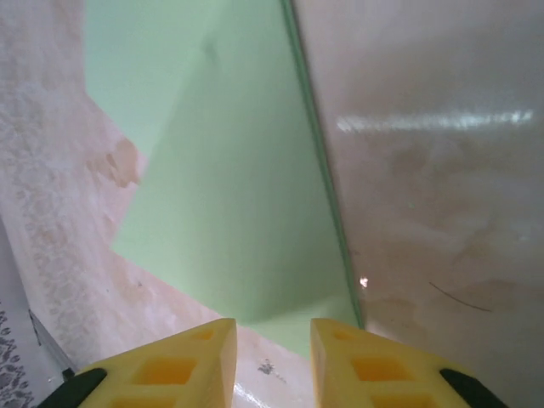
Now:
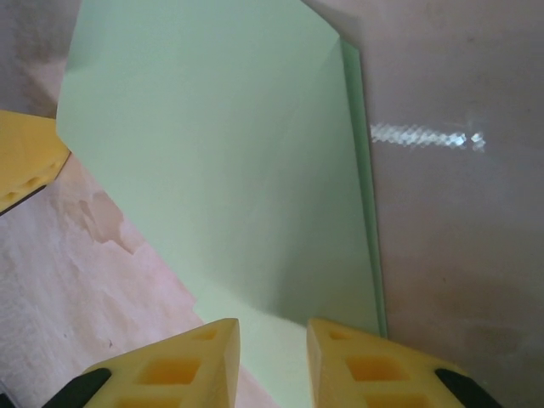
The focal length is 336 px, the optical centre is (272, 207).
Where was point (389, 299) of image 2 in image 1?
[326, 153]
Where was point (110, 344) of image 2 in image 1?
[140, 285]
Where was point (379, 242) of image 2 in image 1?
[312, 104]
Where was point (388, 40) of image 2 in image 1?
out of view
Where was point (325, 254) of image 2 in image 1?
[277, 130]
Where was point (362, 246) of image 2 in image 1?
[301, 112]
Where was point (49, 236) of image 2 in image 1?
[88, 198]
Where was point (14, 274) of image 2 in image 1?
[67, 245]
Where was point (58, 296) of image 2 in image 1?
[98, 252]
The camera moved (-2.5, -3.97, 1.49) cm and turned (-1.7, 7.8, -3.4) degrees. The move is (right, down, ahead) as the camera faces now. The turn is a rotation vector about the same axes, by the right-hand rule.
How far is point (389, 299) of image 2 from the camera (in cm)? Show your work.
In image 1: (326, 153)
Lens distortion: small
With the camera's turn undone = (326, 153) rotated by (1.7, -7.8, 3.4) degrees = (283, 145)
Parallax in y = 145 − 299 = -154 px
Pixels from centre = 145 − 207 = -62 px
Depth = (focal length × move down − pixels from centre × move ahead) ÷ parallax = (336 × (-3.97) − (-62) × 1.49) ÷ (-154) = (-1333.92 − (-92.38)) ÷ (-154) = -1241.54 ÷ (-154) = 8.1 cm
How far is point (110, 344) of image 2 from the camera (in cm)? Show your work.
In image 1: (140, 285)
Lens distortion: small
With the camera's turn undone = (140, 285) rotated by (1.7, -7.8, 3.4) degrees = (80, 270)
Parallax in y = 270 − 344 = -74 px
Pixels from centre = 270 − 207 = 63 px
Depth = (focal length × move down − pixels from centre × move ahead) ÷ parallax = (336 × (-3.97) − 63 × 1.49) ÷ (-74) = (-1333.92 − 93.87) ÷ (-74) = -1427.79 ÷ (-74) = 19.3 cm
